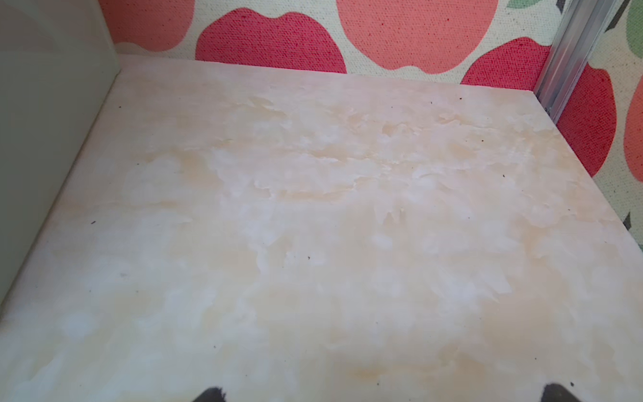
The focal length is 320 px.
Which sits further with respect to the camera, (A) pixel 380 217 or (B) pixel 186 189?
(B) pixel 186 189

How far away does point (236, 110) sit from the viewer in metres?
0.34

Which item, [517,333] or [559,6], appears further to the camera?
[559,6]

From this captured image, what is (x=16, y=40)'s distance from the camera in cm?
22.8

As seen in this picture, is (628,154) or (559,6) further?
(559,6)

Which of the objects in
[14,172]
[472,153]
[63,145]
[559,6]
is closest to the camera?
[14,172]

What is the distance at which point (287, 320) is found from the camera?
0.614ft

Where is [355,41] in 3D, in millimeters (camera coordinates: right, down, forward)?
(45, -182, 405)

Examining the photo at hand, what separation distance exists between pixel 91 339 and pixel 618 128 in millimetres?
469

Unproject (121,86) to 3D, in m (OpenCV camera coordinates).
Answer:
(-0.190, -0.103, 0.368)

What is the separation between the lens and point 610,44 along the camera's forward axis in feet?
1.03

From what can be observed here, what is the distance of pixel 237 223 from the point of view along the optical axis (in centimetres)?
24.0

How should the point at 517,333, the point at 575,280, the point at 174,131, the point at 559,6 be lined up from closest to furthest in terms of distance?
the point at 517,333, the point at 575,280, the point at 174,131, the point at 559,6

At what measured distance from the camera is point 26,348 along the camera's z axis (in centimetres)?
18.7

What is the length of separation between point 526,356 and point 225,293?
7.02 inches

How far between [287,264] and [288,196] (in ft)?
0.20

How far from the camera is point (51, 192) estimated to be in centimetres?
25.3

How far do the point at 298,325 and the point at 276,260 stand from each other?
0.151 ft

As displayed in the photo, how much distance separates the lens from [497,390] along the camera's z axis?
152mm

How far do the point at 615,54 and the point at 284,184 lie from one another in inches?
14.83

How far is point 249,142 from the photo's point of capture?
1.000ft

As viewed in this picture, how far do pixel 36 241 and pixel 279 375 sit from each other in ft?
0.57

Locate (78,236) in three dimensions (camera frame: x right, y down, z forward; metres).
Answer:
(-0.149, 0.022, 0.236)
